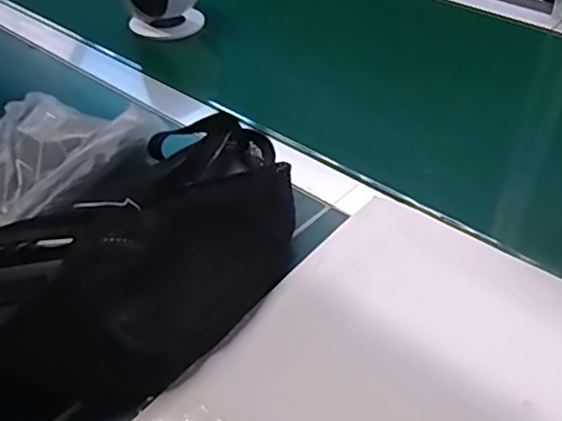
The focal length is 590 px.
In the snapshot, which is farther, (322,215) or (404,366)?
(322,215)

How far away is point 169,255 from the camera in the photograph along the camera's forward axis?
0.397 meters

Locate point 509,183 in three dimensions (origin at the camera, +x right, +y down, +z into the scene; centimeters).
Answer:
(37.4, -4.4, 93.4)

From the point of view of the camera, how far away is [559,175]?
0.900 meters

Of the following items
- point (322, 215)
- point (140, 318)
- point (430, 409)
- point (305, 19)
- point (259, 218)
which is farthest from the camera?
point (305, 19)

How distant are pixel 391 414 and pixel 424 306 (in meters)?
0.082

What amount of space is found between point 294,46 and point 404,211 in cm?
47.0

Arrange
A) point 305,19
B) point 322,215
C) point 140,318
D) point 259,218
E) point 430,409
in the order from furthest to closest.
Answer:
1. point 305,19
2. point 322,215
3. point 259,218
4. point 140,318
5. point 430,409

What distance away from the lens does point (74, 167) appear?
48.3 cm

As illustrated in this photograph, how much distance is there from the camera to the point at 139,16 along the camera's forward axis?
2.589 feet

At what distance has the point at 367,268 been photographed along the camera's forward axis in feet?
1.404

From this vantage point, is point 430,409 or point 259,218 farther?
point 259,218

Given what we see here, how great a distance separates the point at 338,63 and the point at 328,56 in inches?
0.76

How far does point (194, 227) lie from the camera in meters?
0.406

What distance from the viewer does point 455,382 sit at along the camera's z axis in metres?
0.362

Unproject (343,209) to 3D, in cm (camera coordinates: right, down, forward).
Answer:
(5.3, -0.1, 48.9)

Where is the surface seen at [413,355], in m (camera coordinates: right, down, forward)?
(0.086, 0.094, 0.379)

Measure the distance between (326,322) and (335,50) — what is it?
58.2 cm

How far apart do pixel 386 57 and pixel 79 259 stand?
0.664 m

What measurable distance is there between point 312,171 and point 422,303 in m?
0.167

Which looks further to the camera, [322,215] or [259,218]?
[322,215]

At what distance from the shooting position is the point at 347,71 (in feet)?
2.972

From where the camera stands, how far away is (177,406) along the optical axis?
366 millimetres
